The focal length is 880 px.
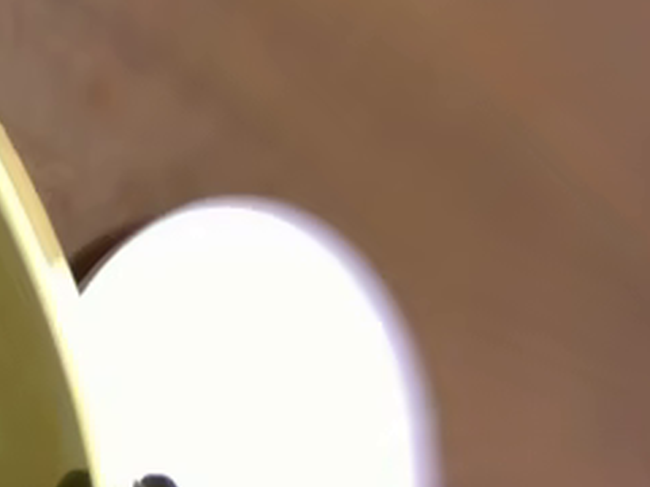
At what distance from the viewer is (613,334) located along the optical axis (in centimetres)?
52.4

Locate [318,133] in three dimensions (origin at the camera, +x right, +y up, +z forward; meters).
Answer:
(-0.004, 0.045, 0.364)

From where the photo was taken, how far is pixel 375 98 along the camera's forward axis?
0.396m

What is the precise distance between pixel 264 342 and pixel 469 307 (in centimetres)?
14.2

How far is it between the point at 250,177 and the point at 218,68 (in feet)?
0.139

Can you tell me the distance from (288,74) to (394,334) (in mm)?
110

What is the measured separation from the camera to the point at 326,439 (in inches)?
13.15

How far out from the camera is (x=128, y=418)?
268mm

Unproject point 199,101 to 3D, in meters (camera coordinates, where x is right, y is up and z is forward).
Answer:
(-0.046, 0.052, 0.317)

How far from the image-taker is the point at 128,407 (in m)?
0.268

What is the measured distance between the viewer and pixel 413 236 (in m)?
0.404

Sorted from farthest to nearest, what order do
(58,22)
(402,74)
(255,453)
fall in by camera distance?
(402,74)
(255,453)
(58,22)

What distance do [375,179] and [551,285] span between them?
5.48 inches

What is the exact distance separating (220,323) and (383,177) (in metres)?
0.124

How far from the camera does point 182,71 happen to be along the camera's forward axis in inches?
12.32

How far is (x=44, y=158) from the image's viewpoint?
26.6 cm

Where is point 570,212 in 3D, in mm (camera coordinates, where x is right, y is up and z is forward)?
(125, 17, 507)

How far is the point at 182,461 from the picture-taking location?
28.4cm

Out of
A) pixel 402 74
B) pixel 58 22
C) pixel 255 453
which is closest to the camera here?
pixel 58 22

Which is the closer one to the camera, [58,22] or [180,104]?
[58,22]

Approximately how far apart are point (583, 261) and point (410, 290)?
153 mm

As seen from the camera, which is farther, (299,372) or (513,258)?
(513,258)
